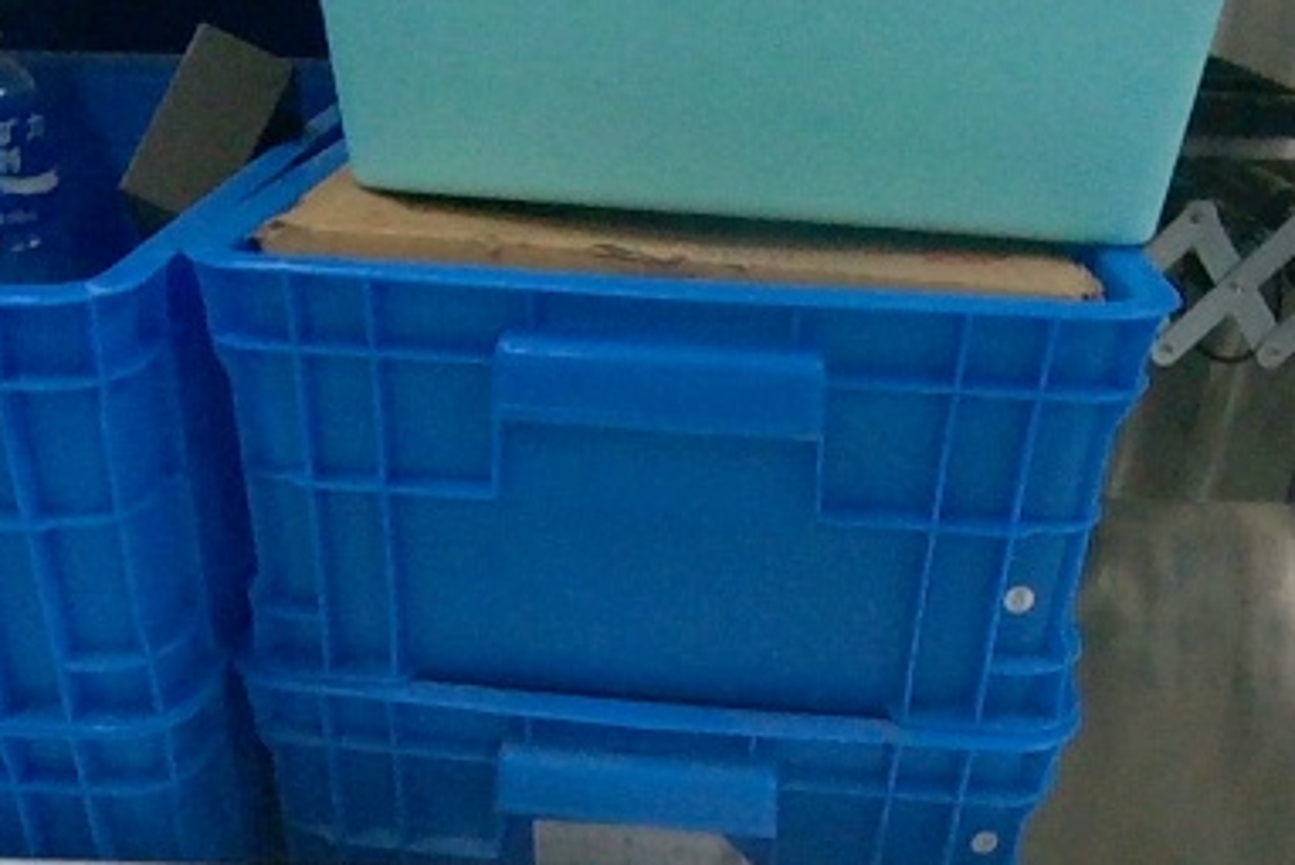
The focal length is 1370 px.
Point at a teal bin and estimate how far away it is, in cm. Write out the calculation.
Pixel: (771, 49)
Edges: (327, 33), (1197, 79)
Span in the image = √((1197 - 327)² + (79 - 33)²) = 871 px
Physical span ≈ 30.0 cm
Depth = focal length · physical span / span in the image = 1370 · 30.0 / 871 = 47.2 cm
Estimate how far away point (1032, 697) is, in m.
0.50
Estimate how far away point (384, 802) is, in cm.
53.3
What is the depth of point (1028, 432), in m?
0.44
